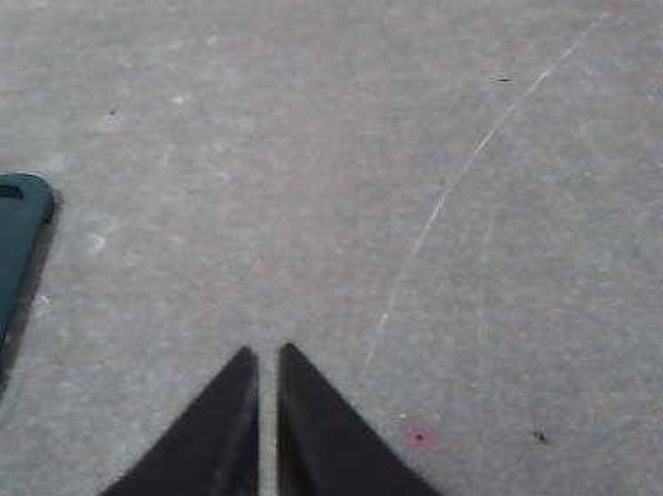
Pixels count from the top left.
The point at <48, 55> sits 513 millimeters from the camera.
The camera is separated from the point at <179, 332> by 303 millimeters.
The distance between the lens and the point at <609, 433> is 265 millimeters.
Measured from the camera, the point at <395, 346> is 295 millimeters away.
The z-distance from the camera to the point at <108, 131> is 428 millimeters.
